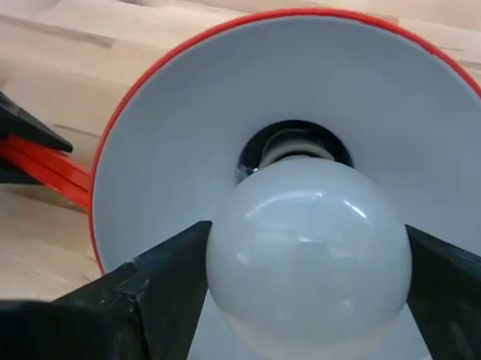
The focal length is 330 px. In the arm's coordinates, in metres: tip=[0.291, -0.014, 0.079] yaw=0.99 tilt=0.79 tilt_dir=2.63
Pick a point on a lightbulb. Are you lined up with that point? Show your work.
Lightbulb: pixel (309, 255)
Spot straight below the gripper: (307, 238)
Gap right in the image: about 0.000 m
Gap up in the image: about -0.012 m
Image right, in the arm's axes = (cos(yaw), sin(yaw)) = (cos(0.99), sin(0.99)) = (0.549, 0.836)
Image up, in the arm's axes = (-sin(yaw), cos(yaw)) = (-0.836, 0.549)
Move = gap right * image right + gap up * image up = 0.000 * (0.549, 0.836) + (-0.012) * (-0.836, 0.549) = (0.010, -0.007) m
Target = tip + move = (0.291, -0.014) + (0.010, -0.007) = (0.301, -0.021) m
Distance to move = sqrt(0.010^2 + (-0.007)^2) = 0.012 m
Lined up (within 0.02 m)? 0.012 < 0.02, so yes
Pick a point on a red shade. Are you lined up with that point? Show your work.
Red shade: pixel (450, 131)
Spot straight below the gripper: (307, 238)
Gap right in the image: about 0.044 m
Gap up in the image: about 0.028 m
Image right, in the arm's axes = (cos(yaw), sin(yaw)) = (cos(0.99), sin(0.99)) = (0.549, 0.836)
Image up, in the arm's axes = (-sin(yaw), cos(yaw)) = (-0.836, 0.549)
Move = gap right * image right + gap up * image up = 0.044 * (0.549, 0.836) + 0.028 * (-0.836, 0.549) = (0.001, 0.052) m
Target = tip + move = (0.291, -0.014) + (0.001, 0.052) = (0.292, 0.038) m
Distance to move = sqrt(0.001^2 + 0.052^2) = 0.052 m
Lined up (within 0.02 m)? 0.052 >= 0.02, so no
